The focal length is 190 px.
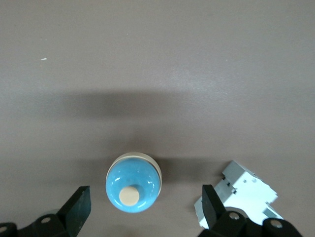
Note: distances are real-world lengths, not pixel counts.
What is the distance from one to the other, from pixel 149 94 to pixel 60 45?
0.112 m

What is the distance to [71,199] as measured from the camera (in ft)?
0.410

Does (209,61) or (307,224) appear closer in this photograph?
(209,61)

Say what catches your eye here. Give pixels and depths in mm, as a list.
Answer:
- white terminal block [241,195]: 190 mm
- bell [134,181]: 191 mm

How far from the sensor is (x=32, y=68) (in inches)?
8.34

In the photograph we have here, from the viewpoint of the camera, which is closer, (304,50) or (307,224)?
(304,50)

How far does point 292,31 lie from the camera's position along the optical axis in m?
0.204

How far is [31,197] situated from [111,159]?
11.1cm

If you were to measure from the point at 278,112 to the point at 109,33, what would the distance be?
8.18 inches

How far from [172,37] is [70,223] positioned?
0.191 metres

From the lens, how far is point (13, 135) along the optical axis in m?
0.221

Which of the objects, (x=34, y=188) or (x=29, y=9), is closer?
(x=29, y=9)

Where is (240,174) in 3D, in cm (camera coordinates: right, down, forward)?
(8.3, 5.6, 19.1)

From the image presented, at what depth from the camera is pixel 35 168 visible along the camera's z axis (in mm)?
226

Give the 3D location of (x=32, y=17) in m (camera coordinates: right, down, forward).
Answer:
(-0.137, -0.110, 0.205)

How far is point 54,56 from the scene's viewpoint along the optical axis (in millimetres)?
210

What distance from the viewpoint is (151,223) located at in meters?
0.233

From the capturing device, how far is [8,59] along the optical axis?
0.211 meters
